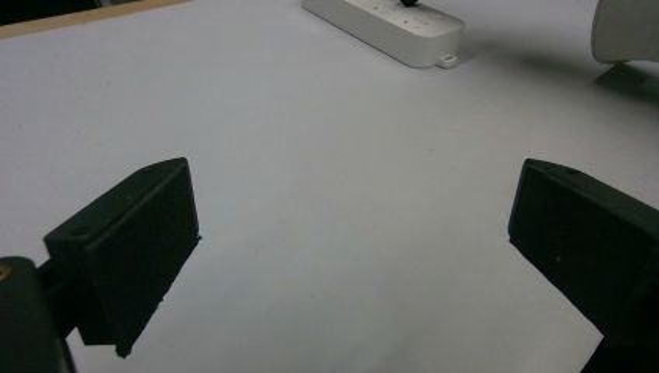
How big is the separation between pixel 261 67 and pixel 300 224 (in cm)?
19.2

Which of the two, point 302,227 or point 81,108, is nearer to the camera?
point 302,227

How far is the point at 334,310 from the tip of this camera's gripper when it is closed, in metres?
0.07

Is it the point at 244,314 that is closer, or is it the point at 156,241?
the point at 156,241

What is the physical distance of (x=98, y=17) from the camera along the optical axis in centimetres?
39.2

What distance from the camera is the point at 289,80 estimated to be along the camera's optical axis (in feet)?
1.00

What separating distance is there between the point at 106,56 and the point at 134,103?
0.322 feet

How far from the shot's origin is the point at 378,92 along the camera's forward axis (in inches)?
11.62

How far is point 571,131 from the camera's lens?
26.4 centimetres

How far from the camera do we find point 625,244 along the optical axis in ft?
0.21

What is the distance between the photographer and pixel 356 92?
11.57 inches

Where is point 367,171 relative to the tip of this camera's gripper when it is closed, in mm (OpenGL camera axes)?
(15, 12, -113)

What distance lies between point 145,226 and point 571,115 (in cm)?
32.5

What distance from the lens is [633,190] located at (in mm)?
219

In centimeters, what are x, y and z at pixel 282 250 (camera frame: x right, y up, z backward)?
(-2.5, -3.4, -18.0)

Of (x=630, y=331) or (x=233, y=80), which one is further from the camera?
(x=233, y=80)

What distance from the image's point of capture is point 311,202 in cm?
20.5

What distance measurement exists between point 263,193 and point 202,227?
0.134ft

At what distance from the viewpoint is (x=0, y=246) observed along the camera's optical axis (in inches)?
6.96

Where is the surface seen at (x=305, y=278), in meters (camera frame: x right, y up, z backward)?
(-0.012, -0.046, -0.169)

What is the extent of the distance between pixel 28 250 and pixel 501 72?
0.39 m

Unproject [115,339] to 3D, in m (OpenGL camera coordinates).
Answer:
(-0.040, -0.028, -0.062)

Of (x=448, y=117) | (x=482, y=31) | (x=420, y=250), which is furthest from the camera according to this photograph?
(x=482, y=31)

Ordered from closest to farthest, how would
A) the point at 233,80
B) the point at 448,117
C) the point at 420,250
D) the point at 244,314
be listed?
the point at 244,314
the point at 420,250
the point at 448,117
the point at 233,80

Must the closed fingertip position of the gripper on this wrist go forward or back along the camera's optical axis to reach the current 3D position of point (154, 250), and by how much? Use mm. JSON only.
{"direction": "back", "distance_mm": 39}

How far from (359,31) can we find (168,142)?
0.23 meters

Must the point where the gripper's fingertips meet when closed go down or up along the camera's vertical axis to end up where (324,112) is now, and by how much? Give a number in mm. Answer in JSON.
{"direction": "up", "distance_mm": 61}
